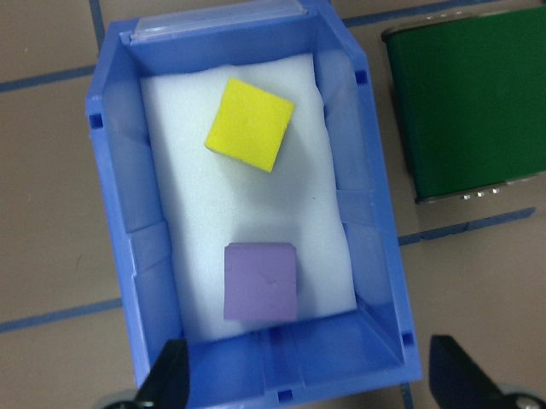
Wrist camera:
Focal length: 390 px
the surface at (5,334) depth: 15.7 inches
lens-to-surface at (229,130) distance: 13.1 inches
camera depth of the yellow block: 13.1 inches
lens-to-purple block distance: 13.1 inches
